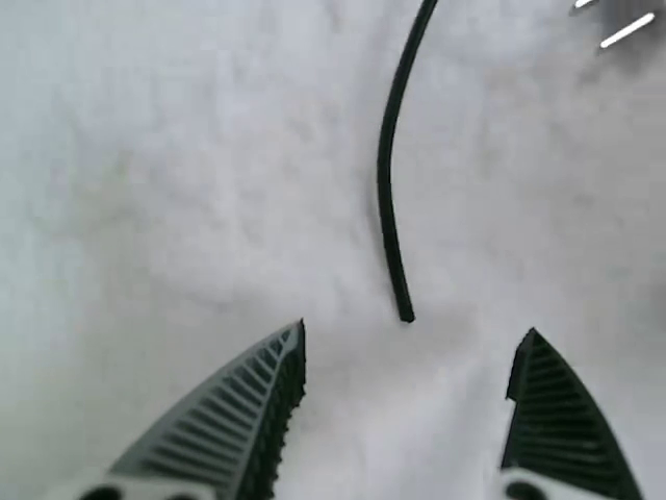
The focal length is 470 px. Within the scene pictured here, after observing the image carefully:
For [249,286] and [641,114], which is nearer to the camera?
[641,114]

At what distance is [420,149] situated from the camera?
0.142 m

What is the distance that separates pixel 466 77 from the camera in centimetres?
13.8

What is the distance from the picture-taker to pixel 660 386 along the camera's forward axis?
0.430ft

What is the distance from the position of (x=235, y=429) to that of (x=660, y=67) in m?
0.140

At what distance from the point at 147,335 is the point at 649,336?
0.160 m

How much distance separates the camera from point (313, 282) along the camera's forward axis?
0.503ft

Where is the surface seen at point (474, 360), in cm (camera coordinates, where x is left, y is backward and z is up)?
(-4.2, -14.3, -3.4)

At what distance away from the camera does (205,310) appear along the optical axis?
163 mm

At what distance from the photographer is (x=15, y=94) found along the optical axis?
0.176 meters

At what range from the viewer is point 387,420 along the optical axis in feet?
0.493

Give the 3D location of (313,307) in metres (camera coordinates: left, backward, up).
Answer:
(0.007, -0.154, -0.019)

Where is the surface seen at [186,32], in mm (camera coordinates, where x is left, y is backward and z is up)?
(49, -158, 73)

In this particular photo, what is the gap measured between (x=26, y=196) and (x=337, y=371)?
0.134 meters

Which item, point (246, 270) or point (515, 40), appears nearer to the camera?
point (515, 40)

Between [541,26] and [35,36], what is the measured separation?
6.82 inches

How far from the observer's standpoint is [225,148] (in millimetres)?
158

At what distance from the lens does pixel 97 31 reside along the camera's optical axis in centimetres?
16.6

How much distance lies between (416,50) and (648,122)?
6.7 cm
